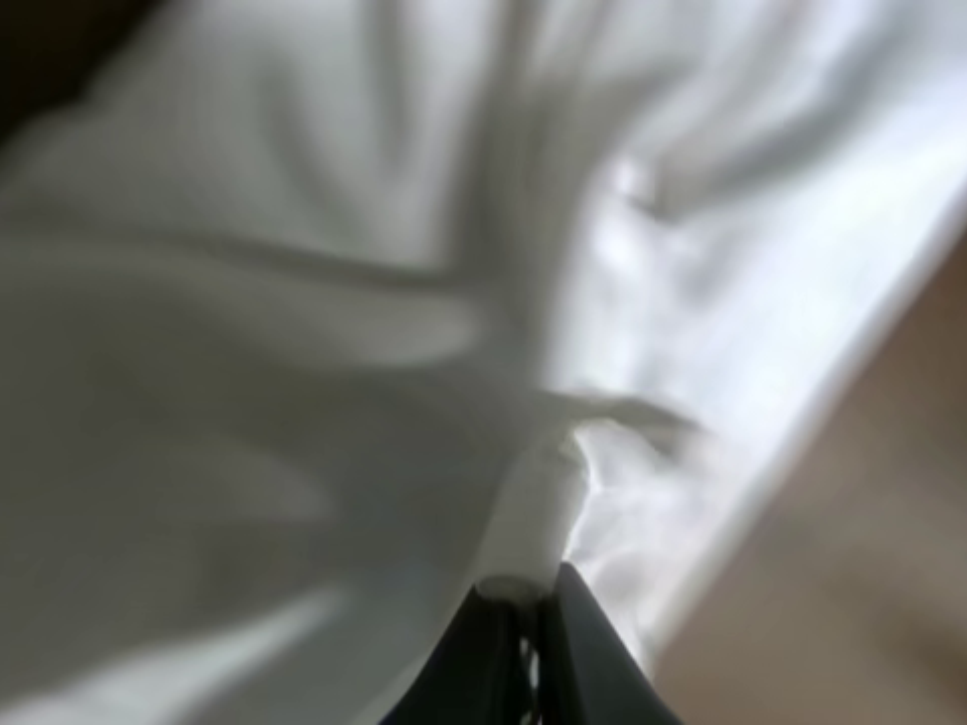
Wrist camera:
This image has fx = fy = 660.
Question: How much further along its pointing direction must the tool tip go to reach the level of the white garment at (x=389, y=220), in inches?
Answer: 1.7 inches

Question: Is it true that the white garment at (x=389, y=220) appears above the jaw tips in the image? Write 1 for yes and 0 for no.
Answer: 1

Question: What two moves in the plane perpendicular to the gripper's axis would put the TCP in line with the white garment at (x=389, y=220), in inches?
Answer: left by 0.9 inches / up by 1.7 inches

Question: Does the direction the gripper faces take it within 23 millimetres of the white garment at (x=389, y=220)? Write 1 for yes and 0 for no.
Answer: 0

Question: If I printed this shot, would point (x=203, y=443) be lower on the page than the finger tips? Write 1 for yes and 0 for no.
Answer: 0

